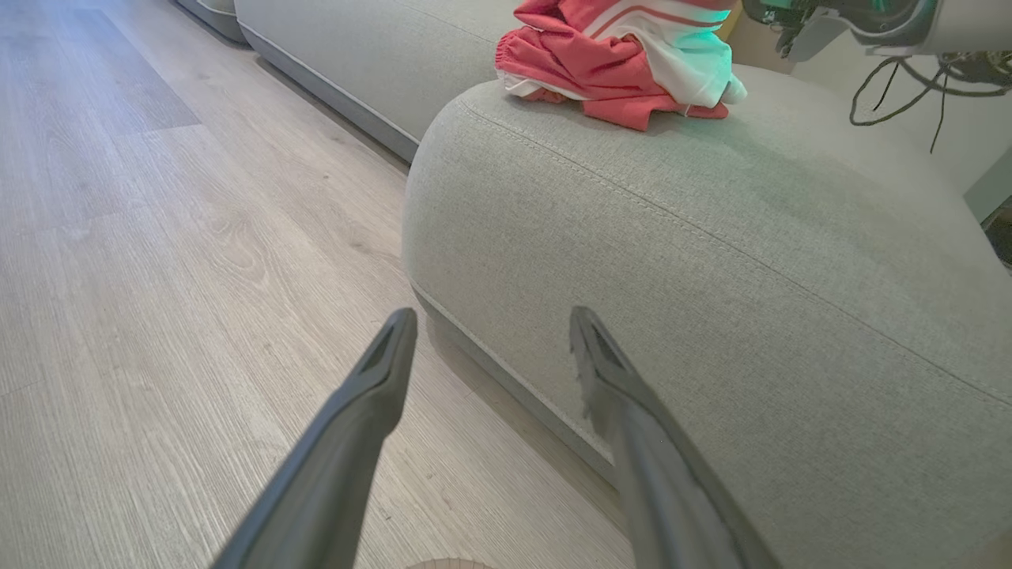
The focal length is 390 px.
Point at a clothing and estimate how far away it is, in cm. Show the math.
Pixel: (617, 62)
Edges: (495, 65), (731, 65)
Span in pixels = 731 - 495 = 236 px
Actual span ~ 20.6 cm
Depth = focal length * actual span / span in pixels = 390 * 20.6 / 236 = 34.0 cm
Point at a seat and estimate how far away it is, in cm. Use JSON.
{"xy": [711, 276], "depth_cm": 25.5}
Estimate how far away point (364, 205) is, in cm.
77.5
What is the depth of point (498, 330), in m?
0.395
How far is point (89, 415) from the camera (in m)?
0.392
